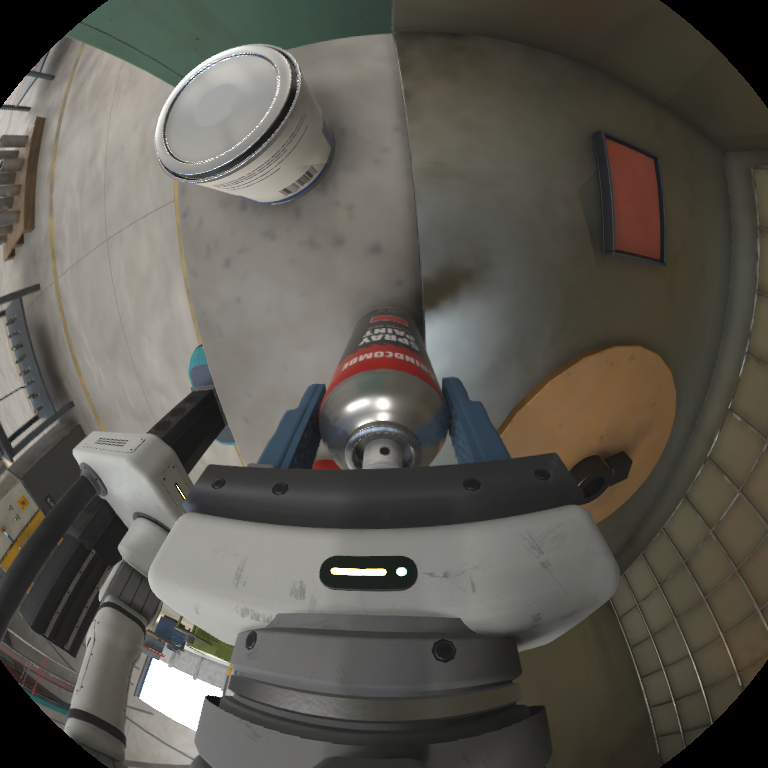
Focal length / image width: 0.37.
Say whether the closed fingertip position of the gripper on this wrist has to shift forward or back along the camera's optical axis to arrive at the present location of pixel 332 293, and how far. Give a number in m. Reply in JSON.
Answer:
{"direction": "forward", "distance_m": 0.094}

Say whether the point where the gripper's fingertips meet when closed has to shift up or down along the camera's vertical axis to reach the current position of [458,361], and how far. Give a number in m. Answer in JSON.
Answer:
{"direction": "up", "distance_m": 0.029}

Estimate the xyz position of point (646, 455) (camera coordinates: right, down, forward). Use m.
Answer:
(0.438, 0.119, 0.321)

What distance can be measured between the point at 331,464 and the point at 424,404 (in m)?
0.251

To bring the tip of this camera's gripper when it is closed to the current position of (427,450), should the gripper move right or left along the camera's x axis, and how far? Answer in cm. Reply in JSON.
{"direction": "right", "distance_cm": 1.9}

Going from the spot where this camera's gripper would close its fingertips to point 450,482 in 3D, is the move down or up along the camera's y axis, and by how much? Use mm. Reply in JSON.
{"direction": "down", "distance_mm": 19}

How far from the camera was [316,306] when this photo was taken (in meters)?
0.264

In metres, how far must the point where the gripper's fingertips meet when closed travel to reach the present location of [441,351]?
0.127

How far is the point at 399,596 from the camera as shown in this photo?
0.042m

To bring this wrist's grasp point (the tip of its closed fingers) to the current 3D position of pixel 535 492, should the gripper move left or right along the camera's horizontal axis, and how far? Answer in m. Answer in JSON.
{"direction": "right", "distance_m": 0.038}

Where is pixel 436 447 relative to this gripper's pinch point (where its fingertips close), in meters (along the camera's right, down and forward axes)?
(0.023, 0.022, -0.040)

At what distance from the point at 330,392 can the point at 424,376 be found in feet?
0.142

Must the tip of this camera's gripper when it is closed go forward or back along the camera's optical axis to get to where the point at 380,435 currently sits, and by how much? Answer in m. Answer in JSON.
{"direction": "back", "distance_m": 0.047}

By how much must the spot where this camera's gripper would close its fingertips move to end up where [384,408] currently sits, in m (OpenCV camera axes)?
(0.000, 0.003, -0.051)

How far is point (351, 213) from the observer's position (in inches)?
8.87

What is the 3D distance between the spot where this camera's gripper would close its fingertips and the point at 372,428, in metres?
0.055

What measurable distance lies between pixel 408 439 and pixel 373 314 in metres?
0.147

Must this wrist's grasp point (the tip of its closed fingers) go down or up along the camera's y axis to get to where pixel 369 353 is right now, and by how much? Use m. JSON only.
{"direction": "up", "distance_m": 0.022}

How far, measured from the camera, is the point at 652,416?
0.946 ft

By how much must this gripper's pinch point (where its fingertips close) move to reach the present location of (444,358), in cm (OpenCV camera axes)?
(5.9, -3.2, 11.0)
